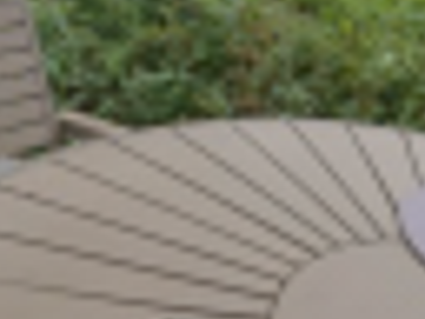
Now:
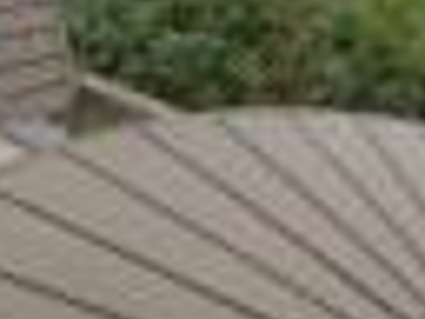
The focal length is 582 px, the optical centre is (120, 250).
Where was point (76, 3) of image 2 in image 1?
[51, 49]
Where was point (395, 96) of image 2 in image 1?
[352, 113]
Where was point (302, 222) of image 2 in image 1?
[235, 195]
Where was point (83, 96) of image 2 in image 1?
[63, 129]
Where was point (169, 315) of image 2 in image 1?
[134, 255]
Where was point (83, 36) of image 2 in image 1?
[59, 80]
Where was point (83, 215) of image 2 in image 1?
[68, 199]
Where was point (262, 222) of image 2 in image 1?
[204, 196]
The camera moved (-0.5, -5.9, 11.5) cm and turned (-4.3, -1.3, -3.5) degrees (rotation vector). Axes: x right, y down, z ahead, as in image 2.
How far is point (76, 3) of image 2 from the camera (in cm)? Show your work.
Match in image 1: (51, 49)
Lens distortion: too large to triangulate
Depth by eye ≈ 218.3 cm
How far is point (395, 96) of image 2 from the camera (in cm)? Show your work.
Match in image 1: (352, 113)
Lens distortion: too large to triangulate
Depth by eye ≈ 159.7 cm
